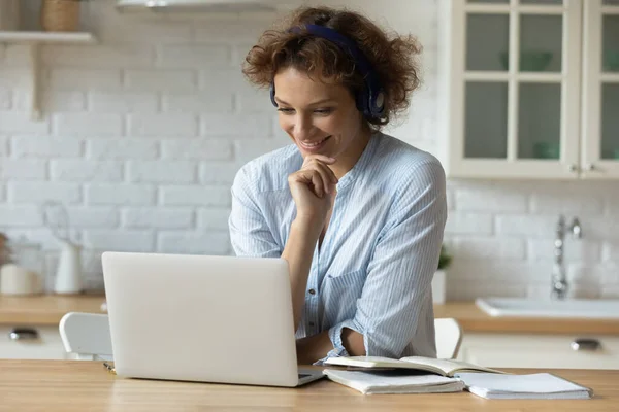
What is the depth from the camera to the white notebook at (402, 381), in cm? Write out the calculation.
Edges: (329, 379), (464, 383)
Physical size across the view ≈ 23.6 cm
Size in the image = √((464 - 329)² + (383 - 379)²) = 135 px
Focal length ≈ 960 px
Depth = focal length × physical size / size in the image = 960 × 23.6 / 135 = 167.8 cm
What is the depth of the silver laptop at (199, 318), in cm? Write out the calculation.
Edges: (114, 367), (324, 375)
Physical size across the view ≈ 36.6 cm
Size in the image = √((324 - 114)² + (375 - 367)²) = 210 px
Depth = focal length × physical size / size in the image = 960 × 36.6 / 210 = 167.3 cm
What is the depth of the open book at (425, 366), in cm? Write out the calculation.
Edges: (327, 358), (502, 371)
Physical size across the view ≈ 32.1 cm
Size in the image = √((502 - 327)² + (371 - 358)²) = 175 px
Depth = focal length × physical size / size in the image = 960 × 32.1 / 175 = 176.1 cm
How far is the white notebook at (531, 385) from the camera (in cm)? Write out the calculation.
Edges: (466, 387), (590, 389)
Physical size across the view ≈ 21.8 cm
Size in the image = √((590 - 466)² + (389 - 387)²) = 124 px
Depth = focal length × physical size / size in the image = 960 × 21.8 / 124 = 168.8 cm
